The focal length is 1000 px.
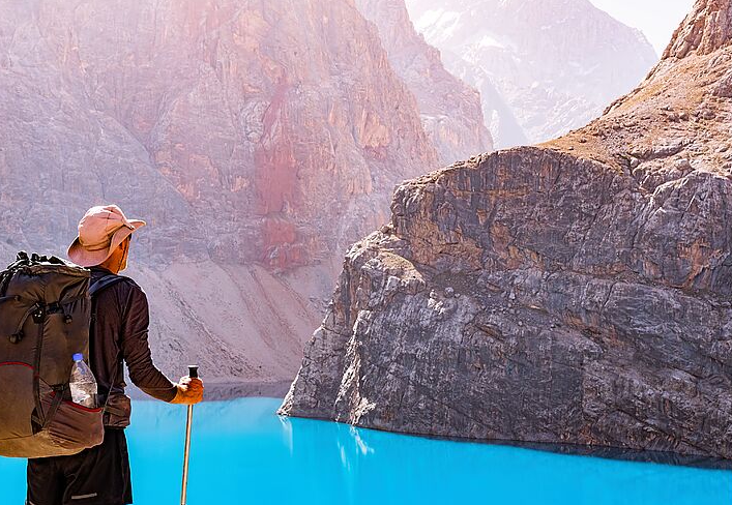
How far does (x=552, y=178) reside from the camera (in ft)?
116

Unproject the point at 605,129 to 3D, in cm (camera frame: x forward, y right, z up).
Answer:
(3718, 887, 455)

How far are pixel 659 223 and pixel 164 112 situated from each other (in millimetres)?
49194

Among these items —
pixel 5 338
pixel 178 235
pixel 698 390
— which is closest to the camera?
pixel 5 338

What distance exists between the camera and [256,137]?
76.5 meters

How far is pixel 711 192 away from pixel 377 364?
12837 millimetres

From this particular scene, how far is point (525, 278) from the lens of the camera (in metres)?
34.5

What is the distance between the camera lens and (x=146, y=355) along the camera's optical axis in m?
5.07

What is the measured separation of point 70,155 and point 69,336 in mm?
66084

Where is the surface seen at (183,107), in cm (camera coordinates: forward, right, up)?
(7409, -1352, 1079)

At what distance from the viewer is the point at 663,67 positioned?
145ft

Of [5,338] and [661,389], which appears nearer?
[5,338]

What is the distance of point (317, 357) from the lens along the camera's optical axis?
39.8 metres

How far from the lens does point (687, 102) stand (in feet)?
124

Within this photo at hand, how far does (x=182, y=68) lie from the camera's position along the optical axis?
7621 cm

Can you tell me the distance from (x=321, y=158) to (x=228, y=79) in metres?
9.45

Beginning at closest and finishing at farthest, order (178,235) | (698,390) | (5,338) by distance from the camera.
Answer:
(5,338), (698,390), (178,235)

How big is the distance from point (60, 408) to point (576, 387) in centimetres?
2889

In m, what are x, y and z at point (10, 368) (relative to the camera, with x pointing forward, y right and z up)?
(4.52, -1.62, -0.53)

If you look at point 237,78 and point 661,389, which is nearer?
point 661,389

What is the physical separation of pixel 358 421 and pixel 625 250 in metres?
11.1

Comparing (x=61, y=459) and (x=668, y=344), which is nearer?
(x=61, y=459)

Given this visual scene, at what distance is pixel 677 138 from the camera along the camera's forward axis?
35.3 meters
